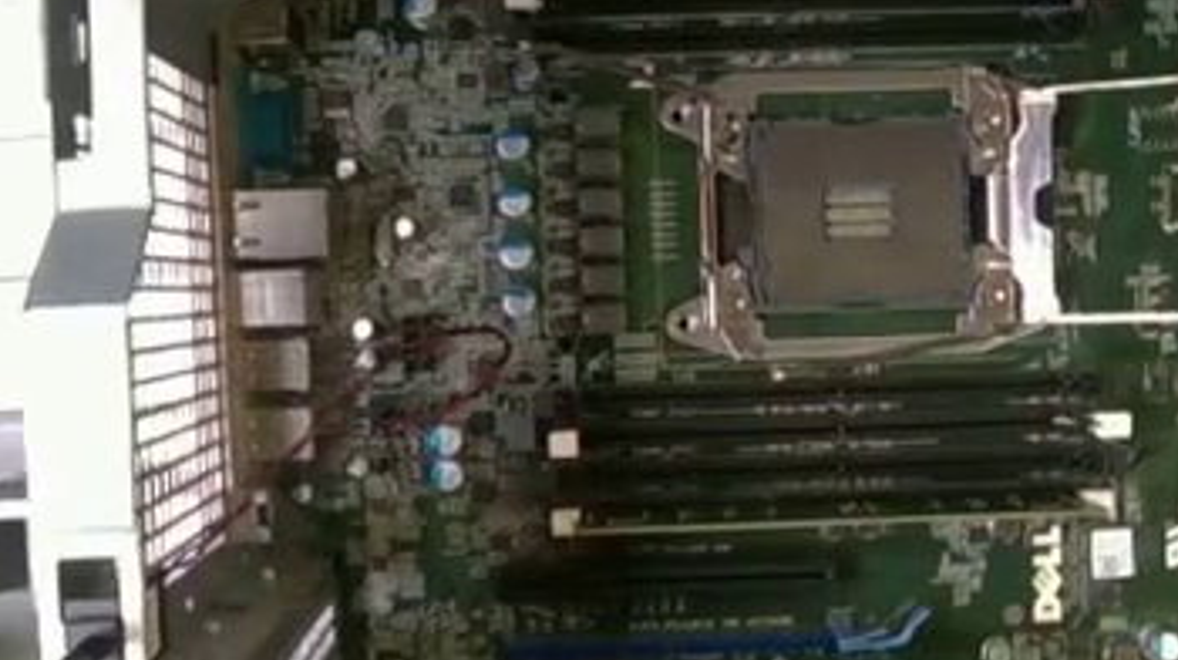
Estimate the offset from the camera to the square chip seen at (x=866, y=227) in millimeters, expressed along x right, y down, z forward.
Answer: (80, -33, 354)
